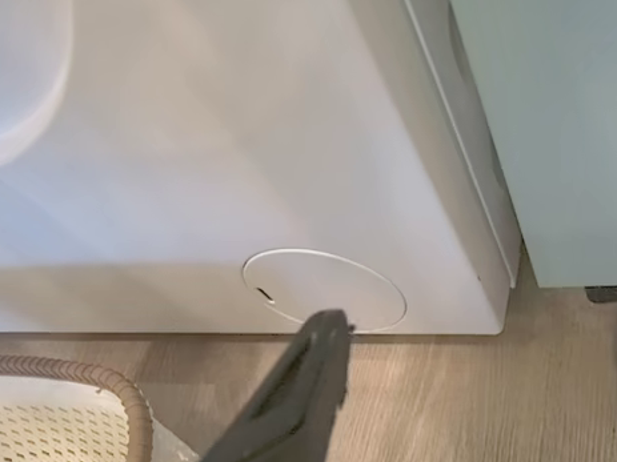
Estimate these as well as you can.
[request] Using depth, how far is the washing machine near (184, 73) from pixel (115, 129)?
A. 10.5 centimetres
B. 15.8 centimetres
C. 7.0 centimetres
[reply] C.
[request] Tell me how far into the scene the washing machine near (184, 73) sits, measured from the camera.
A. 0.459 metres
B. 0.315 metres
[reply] B.
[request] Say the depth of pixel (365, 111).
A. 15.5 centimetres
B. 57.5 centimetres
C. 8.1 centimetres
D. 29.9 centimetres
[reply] D.
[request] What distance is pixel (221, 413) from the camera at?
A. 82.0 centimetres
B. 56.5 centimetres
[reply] B.
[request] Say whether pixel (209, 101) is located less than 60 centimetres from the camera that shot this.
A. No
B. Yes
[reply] B.
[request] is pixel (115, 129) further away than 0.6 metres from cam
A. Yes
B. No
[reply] B.
